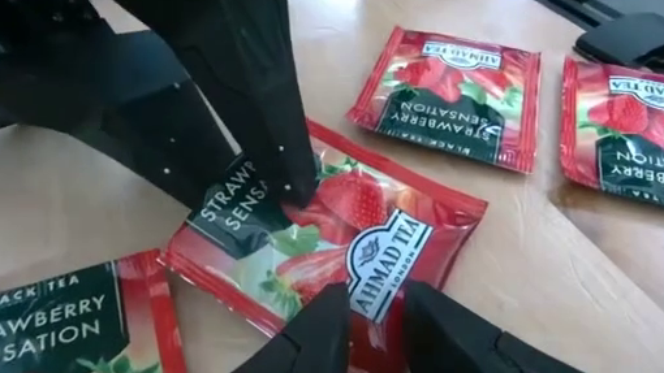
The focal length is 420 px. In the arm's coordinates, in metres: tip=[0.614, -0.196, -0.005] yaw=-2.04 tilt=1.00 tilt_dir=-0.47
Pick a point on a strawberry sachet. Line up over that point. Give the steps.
Strawberry sachet: pixel (383, 228)
Spot straight below the gripper: (372, 292)
Gap right in the image ~ 0.004 m
Gap up in the image ~ 0.013 m
Image right, in the arm's axes = (cos(yaw), sin(yaw)) = (cos(-2.04), sin(-2.04)) = (-0.452, -0.892)
Image up, in the arm's axes = (-sin(yaw), cos(yaw)) = (0.892, -0.452)
Move = gap right * image right + gap up * image up = 0.004 * (-0.452, -0.892) + 0.013 * (0.892, -0.452) = (0.010, -0.009) m
Target = tip + move = (0.614, -0.196) + (0.010, -0.009) = (0.624, -0.205) m
Length of the move = sqrt(0.010**2 + (-0.009)**2) = 0.013 m
Already lined up (within 0.02 m)? 0.013 < 0.02, so yes
